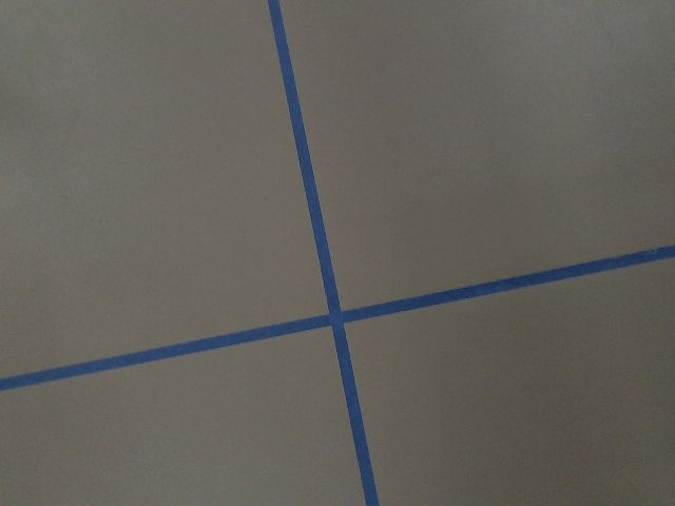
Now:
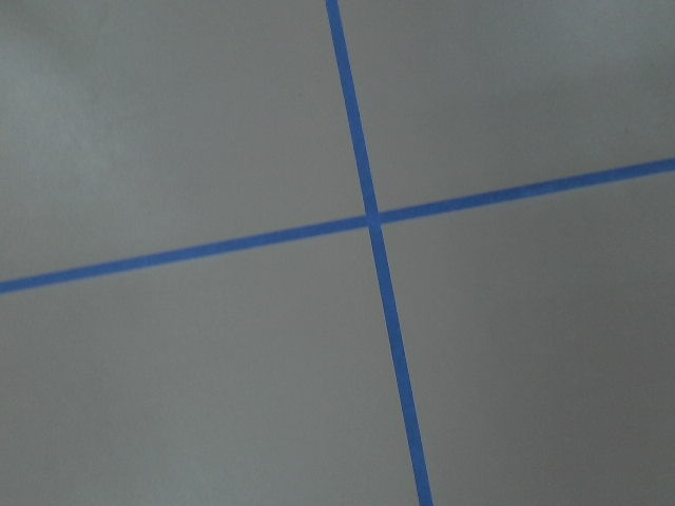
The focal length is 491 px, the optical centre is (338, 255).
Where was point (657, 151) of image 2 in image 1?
[600, 250]
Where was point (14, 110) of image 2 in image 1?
out of view
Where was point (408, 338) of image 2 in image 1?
[372, 434]
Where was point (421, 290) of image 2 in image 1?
[383, 386]
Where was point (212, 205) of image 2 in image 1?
[181, 306]
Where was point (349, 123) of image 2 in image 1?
[312, 226]
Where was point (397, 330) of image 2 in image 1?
[361, 426]
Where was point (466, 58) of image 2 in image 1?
[421, 163]
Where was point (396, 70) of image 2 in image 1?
[355, 174]
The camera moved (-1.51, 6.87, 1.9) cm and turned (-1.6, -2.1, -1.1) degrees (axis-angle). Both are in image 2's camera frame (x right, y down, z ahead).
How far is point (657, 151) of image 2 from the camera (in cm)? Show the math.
In image 1: (600, 250)
Lens distortion: small
Corrected for the turn = (600, 250) rotated by (1.6, 2.1, 1.1) degrees = (624, 241)
Shift in y = 241 - 151 = 90 px
Pixels from centre = 241 - 255 = -14 px
Depth = (focal length · move down - pixels from centre · move ahead) / shift = (491 · 6.87 - (-14) · 1.9) / 90 = (3373.17 - (-26.6)) / 90 = 3399.77 / 90 = 37.8 cm
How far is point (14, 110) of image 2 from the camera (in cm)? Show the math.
In image 1: out of view, so can't triangulate
Depth ≈ 40.8 cm
